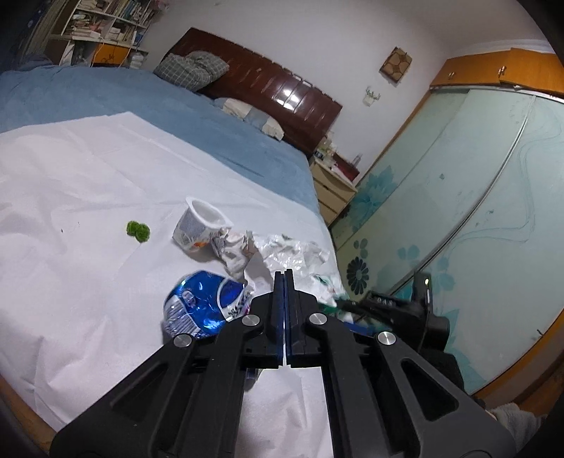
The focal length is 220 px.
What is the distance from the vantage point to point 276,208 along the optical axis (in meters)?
0.583

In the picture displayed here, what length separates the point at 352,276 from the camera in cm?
144.1

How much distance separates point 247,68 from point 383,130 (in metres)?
1.473

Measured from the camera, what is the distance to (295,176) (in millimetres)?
987

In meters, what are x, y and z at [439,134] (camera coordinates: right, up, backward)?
(1.247, 0.737, -1.271)

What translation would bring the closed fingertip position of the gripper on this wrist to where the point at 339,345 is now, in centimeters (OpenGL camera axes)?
(1.9, -0.4, 6.8)

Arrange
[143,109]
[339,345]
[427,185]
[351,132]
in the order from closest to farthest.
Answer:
1. [339,345]
2. [143,109]
3. [427,185]
4. [351,132]

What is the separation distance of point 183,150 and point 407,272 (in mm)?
1162

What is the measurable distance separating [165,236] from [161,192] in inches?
4.67

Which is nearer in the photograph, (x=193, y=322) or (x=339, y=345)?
(x=339, y=345)

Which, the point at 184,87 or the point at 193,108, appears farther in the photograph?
the point at 184,87

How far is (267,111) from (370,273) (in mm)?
1554

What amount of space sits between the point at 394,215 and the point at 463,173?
1.914 feet

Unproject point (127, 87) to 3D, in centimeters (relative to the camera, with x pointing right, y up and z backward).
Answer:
(-78.7, 71.0, -71.9)

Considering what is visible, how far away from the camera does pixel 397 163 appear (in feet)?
5.480

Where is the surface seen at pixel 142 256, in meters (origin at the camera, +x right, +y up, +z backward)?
(-0.162, -0.034, -0.215)

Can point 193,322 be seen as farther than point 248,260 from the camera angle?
No

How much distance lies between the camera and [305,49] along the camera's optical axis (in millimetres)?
1559

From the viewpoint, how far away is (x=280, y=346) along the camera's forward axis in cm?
6.9

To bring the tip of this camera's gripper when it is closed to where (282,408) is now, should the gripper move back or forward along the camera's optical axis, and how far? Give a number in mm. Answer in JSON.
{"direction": "forward", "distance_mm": 21}

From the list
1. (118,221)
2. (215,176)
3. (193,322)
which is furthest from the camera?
(215,176)

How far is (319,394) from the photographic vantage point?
0.187m

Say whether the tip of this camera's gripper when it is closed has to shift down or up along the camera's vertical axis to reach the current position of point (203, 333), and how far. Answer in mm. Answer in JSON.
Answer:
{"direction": "down", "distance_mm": 45}

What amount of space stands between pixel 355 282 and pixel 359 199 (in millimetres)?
922

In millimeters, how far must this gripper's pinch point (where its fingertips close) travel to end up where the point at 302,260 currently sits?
161

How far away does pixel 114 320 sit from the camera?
13.6 centimetres

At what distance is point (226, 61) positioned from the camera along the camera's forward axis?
1.537 meters
